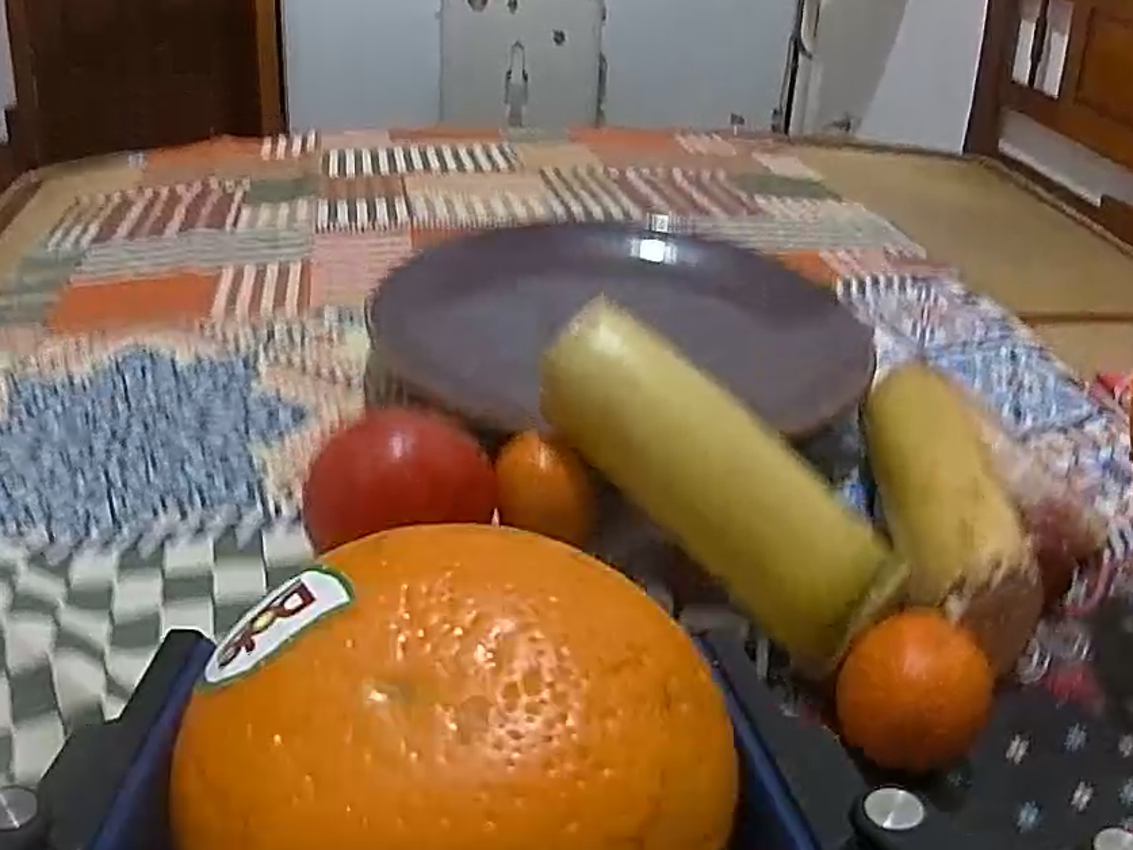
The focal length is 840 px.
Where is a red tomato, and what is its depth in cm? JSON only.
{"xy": [395, 468], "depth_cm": 20.3}
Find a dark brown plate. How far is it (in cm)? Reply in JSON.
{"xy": [463, 322], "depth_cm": 32.4}
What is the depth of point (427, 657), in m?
0.082
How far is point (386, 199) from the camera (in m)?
1.043
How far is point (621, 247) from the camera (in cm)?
37.8
